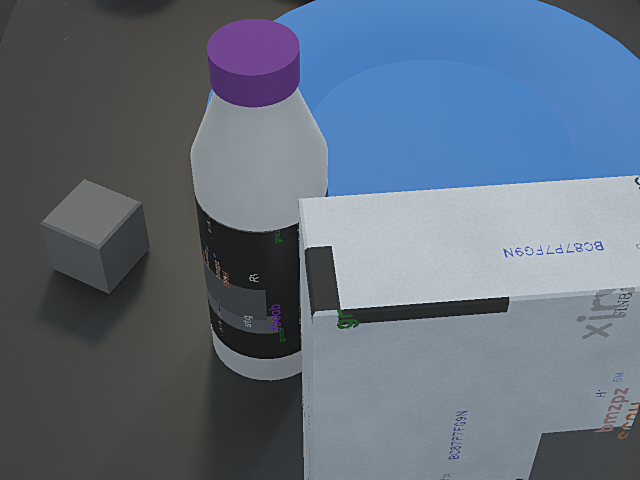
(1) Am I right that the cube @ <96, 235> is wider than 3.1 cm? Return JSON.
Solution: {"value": true}
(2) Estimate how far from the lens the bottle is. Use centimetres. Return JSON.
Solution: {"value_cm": 35.0}
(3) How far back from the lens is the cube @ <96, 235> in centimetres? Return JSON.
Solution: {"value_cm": 44.1}
